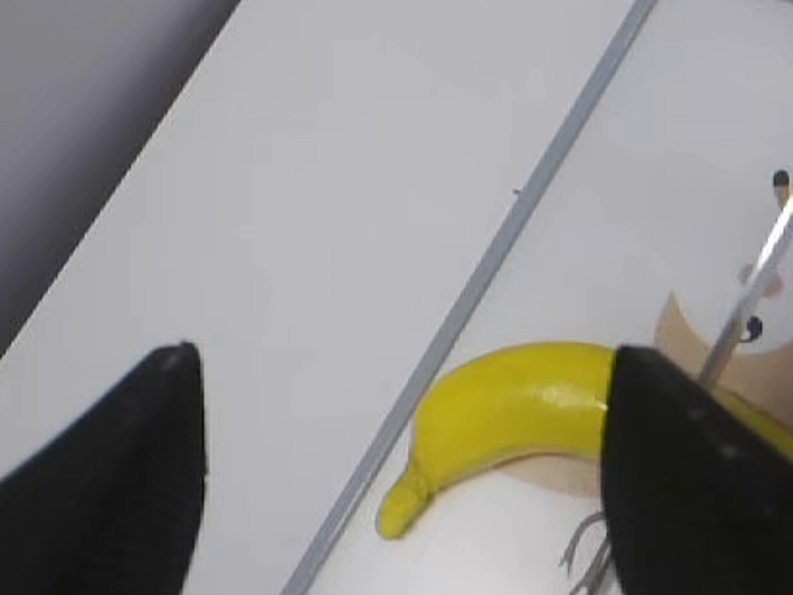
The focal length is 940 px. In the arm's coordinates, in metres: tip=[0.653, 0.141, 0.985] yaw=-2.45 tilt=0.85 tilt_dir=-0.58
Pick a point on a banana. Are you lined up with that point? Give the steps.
Banana: at (534, 397)
Going straight down, the gripper lands at: (602, 549)
Offset right in the picture ~ -0.012 m
Offset up in the picture ~ 0.041 m
Picture right, in the arm's axes = (cos(yaw), sin(yaw)) = (cos(-2.45), sin(-2.45)) = (-0.770, -0.638)
Picture up, in the arm's axes = (-sin(yaw), cos(yaw)) = (0.638, -0.770)
Move = offset right * picture right + offset up * picture up = -0.012 * (-0.770, -0.638) + 0.041 * (0.638, -0.770) = (0.035, -0.024) m
Target = tip + move = (0.653, 0.141) + (0.035, -0.024) = (0.688, 0.117) m
Distance to move = sqrt(0.035**2 + (-0.024)**2) = 0.042 m
Lined up (within 0.02 m)? 0.042 >= 0.02, so no
